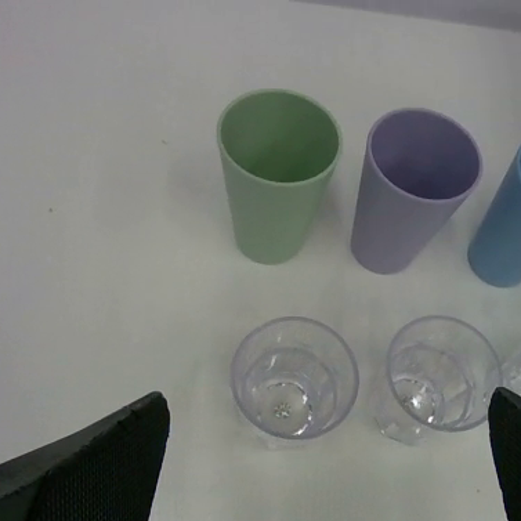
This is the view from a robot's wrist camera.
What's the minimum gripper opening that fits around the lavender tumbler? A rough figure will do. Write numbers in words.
Eight centimetres.
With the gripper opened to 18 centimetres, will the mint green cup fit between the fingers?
Yes.
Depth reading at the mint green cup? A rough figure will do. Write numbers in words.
Forty-two centimetres.
